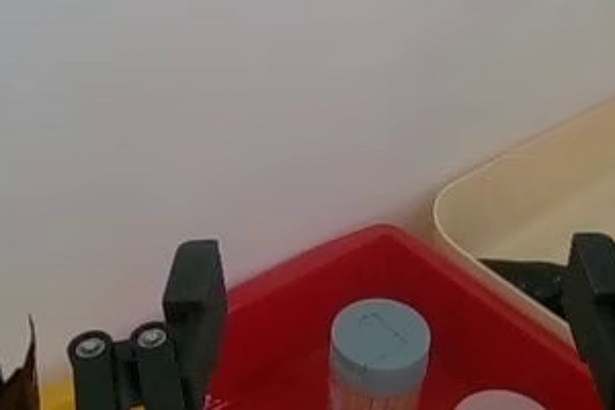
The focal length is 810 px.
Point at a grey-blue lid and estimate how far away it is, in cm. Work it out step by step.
Location: (378, 335)
Edge pixels: (333, 348), (429, 348)
Span in pixels = 429 − 333 = 96 px
Physical span ≈ 4.8 cm
Depth = focal length × physical span ÷ span in pixels = 810 × 4.8 ÷ 96 = 40.5 cm
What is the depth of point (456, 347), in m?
0.495
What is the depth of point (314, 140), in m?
0.458
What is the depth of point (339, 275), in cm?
49.9
